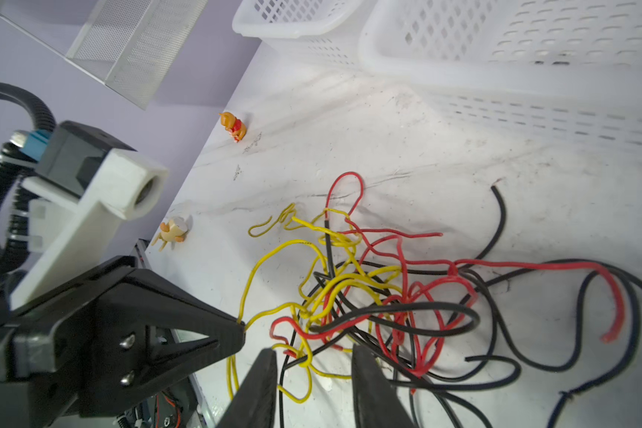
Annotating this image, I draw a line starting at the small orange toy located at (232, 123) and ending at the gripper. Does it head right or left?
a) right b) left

a) right

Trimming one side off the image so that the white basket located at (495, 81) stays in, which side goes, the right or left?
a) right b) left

b) left

